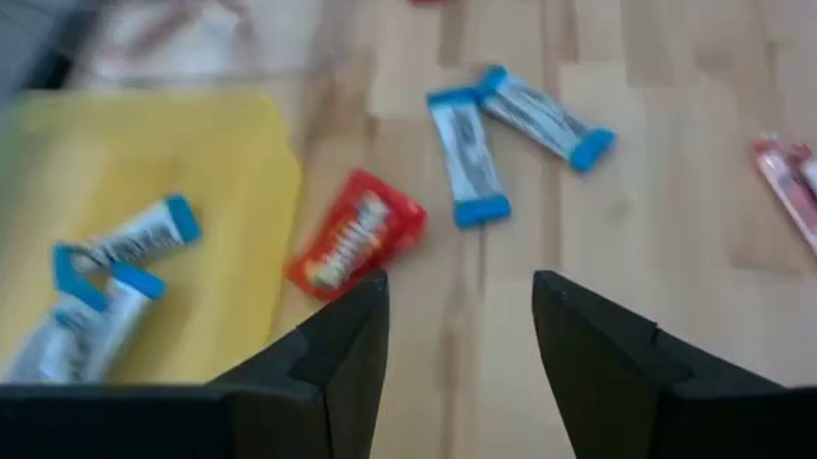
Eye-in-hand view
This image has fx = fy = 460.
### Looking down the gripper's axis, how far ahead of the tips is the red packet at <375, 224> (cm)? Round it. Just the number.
15

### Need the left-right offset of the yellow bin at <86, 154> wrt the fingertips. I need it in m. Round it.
left by 0.25

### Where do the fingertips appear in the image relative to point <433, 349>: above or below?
above

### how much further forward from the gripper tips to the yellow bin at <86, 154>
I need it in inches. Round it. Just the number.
9

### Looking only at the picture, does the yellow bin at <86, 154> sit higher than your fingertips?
yes

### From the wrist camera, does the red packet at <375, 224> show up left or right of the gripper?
left

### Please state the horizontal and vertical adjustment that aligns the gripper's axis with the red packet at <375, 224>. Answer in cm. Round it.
left by 4 / down by 4

